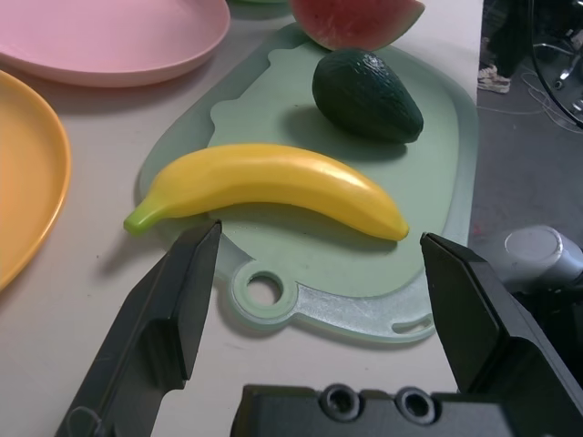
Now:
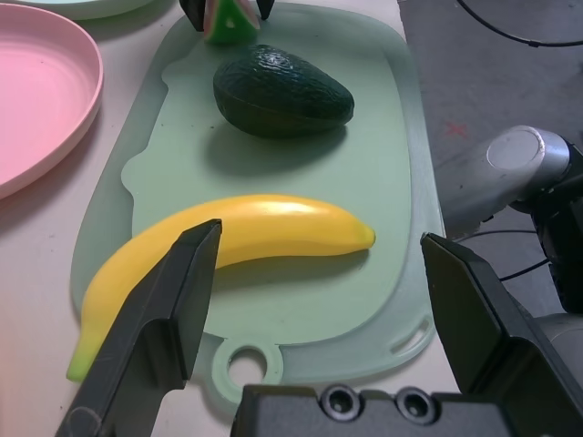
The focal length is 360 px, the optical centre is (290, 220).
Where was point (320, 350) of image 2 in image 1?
[331, 301]
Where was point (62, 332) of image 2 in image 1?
[121, 202]
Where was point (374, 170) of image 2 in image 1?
[420, 188]
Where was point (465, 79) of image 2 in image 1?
[500, 187]
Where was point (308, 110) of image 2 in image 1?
[386, 115]
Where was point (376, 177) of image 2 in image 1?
[420, 193]
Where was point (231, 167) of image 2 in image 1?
[302, 140]
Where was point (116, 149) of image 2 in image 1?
[212, 91]
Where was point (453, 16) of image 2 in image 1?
[507, 131]
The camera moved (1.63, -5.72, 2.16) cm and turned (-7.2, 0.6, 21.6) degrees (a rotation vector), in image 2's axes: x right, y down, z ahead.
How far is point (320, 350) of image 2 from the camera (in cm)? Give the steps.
In image 1: (331, 301)
Lens distortion: small
With the camera's turn undone = (331, 301) rotated by (7.2, -0.6, -21.6) degrees = (345, 236)
Parallax in y = 236 - 350 = -114 px
Pixels from centre = 236 - 220 = 16 px
Depth = (focal length × move down - pixels from centre × move ahead) / parallax = (360 × (-5.72) - 16 × 2.16) / (-114) = (-2059.2 - 34.56) / (-114) = -2093.76 / (-114) = 18.4 cm
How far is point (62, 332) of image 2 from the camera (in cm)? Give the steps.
In image 1: (121, 202)
Lens distortion: small
With the camera's turn undone = (121, 202) rotated by (7.2, -0.6, -21.6) degrees = (113, 222)
Parallax in y = 222 - 332 = -110 px
Pixels from centre = 222 - 220 = 2 px
Depth = (focal length × move down - pixels from centre × move ahead) / parallax = (360 × (-5.72) - 2 × 2.16) / (-110) = (-2059.2 - 4.32) / (-110) = -2063.52 / (-110) = 18.8 cm
